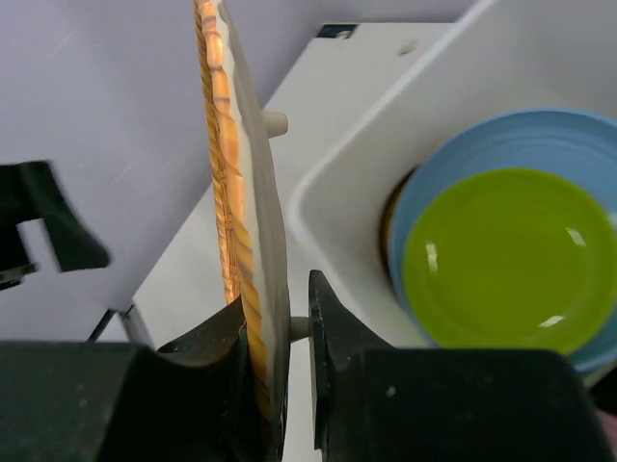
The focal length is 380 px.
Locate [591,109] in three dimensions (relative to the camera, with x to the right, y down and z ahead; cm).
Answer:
(24.8, -11.2, 32.8)

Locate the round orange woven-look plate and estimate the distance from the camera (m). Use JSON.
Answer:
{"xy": [231, 173], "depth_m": 0.085}

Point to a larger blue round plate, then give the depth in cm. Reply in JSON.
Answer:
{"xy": [501, 145], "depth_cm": 30.4}

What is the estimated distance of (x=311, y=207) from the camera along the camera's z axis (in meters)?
0.34

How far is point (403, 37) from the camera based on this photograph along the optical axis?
0.60 metres

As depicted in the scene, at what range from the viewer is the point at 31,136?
0.60 meters

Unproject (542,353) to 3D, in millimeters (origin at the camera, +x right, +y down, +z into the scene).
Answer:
(21, 11, 34)

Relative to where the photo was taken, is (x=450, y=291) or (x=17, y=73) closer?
(x=450, y=291)

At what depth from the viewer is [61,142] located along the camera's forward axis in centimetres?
63.2

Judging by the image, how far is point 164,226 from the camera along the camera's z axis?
0.80m

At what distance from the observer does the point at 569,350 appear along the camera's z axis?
235 millimetres

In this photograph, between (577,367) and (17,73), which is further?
(17,73)

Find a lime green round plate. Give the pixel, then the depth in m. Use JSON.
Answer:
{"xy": [505, 255], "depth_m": 0.284}

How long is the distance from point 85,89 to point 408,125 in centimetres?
55.7

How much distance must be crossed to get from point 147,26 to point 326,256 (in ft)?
1.91

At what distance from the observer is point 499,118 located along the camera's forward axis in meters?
0.30

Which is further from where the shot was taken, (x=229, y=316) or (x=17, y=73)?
(x=17, y=73)

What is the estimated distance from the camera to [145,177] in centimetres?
73.5

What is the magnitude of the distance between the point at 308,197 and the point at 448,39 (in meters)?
0.17

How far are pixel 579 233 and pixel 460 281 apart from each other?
87 millimetres
